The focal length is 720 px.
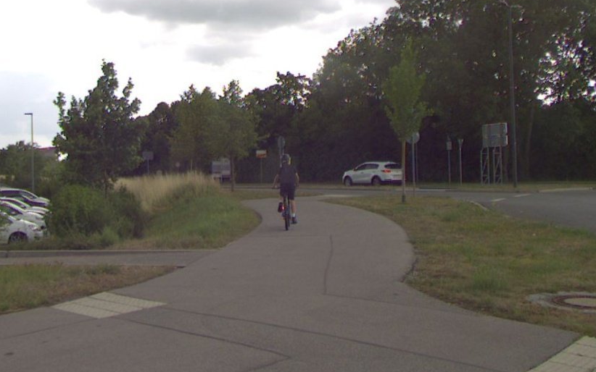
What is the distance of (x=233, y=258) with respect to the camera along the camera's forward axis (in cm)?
1073

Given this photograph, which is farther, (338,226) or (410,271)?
(338,226)

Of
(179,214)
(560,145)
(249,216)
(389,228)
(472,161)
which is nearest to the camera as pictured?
(389,228)

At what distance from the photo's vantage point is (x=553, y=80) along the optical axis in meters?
50.9

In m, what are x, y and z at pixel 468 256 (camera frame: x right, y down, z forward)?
(2.31, 0.93, 10.67)

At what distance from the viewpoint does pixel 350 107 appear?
60234 millimetres

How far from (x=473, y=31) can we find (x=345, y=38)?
25.2 metres

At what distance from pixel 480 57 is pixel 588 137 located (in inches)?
333

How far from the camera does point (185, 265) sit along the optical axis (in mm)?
10110

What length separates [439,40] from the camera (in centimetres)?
4797

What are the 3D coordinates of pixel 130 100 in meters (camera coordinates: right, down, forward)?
(-5.56, -2.71, 23.34)

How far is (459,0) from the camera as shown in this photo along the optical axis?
48204mm

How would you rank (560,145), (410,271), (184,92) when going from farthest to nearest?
(560,145), (184,92), (410,271)

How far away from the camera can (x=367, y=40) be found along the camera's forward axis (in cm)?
7735

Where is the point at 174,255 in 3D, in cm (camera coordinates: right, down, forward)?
(-197, 107, 1135)

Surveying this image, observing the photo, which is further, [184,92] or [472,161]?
[472,161]

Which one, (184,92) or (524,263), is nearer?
(524,263)

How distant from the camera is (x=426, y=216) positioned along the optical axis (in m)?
17.5

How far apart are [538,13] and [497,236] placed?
35.2m

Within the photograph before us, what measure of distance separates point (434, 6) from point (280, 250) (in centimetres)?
4268

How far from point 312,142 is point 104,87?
1676 inches

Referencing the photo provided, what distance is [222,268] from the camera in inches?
382

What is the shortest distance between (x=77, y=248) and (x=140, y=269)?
3.33 meters
